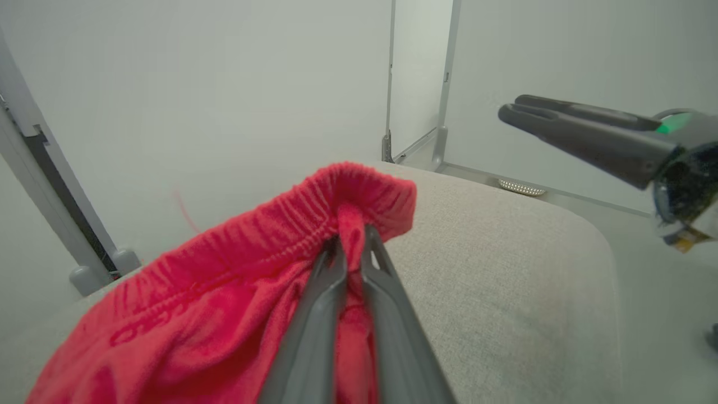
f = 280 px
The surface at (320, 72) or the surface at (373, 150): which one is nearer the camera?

The surface at (320, 72)

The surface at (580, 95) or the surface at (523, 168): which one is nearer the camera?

The surface at (580, 95)

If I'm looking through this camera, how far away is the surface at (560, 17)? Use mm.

782 millimeters

